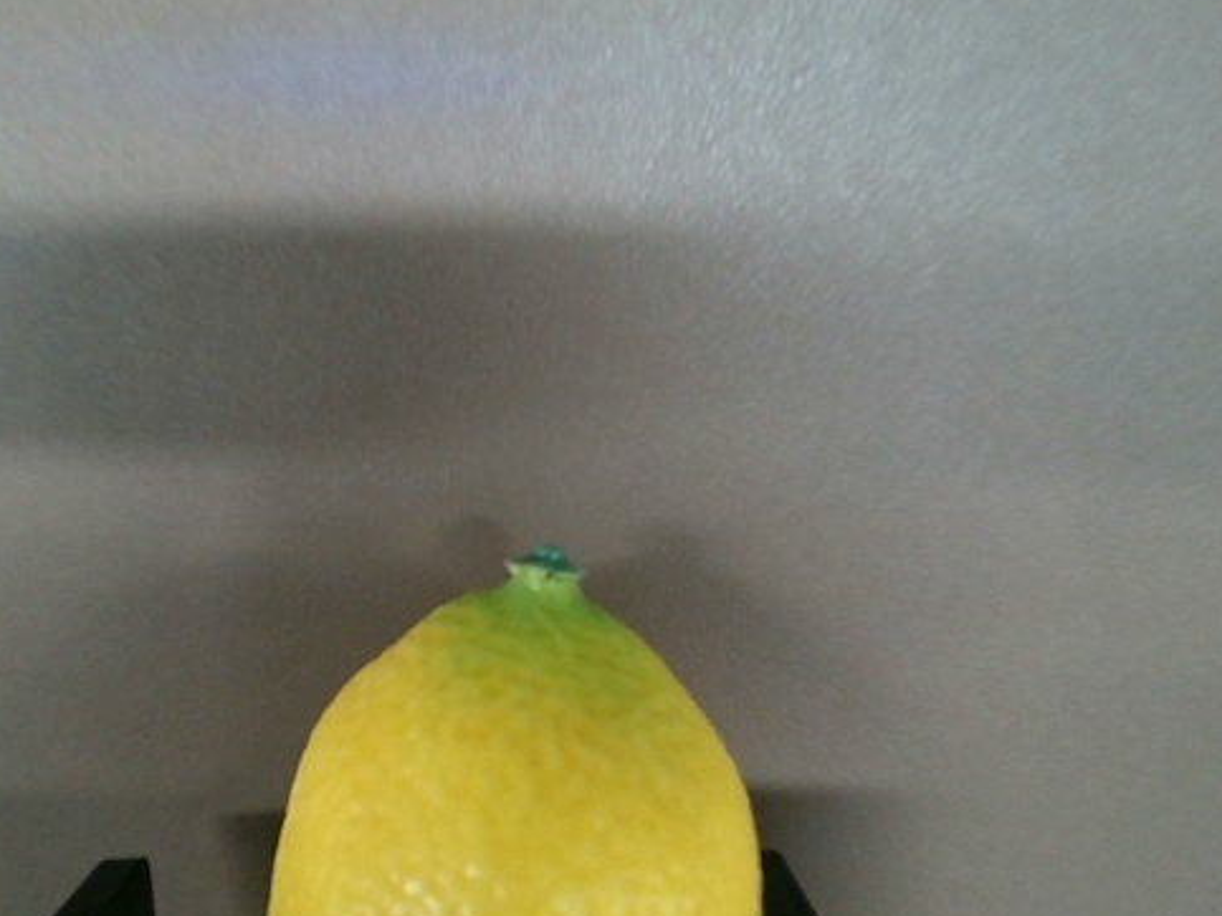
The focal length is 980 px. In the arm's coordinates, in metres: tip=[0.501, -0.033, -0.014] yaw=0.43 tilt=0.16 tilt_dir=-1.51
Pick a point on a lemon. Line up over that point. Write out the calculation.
Lemon: at (509, 848)
Going straight down, the gripper lands at: (445, 866)
Offset right in the image ≈ 0.014 m
Offset up in the image ≈ 0.043 m
Image right, in the arm's axes = (cos(yaw), sin(yaw)) = (cos(0.43), sin(0.43)) = (0.909, 0.417)
Image up, in the arm's axes = (-sin(yaw), cos(yaw)) = (-0.417, 0.909)
Move = offset right × image right + offset up × image up = 0.014 × (0.909, 0.417) + 0.043 × (-0.417, 0.909) = (-0.005, 0.045) m
New position = tip + move = (0.501, -0.033) + (-0.005, 0.045) = (0.496, 0.012) m
Length of the move = √((-0.005)² + 0.045²) = 0.045 m
Lined up already (within 0.02 m)? 0.045 ≥ 0.02, so no
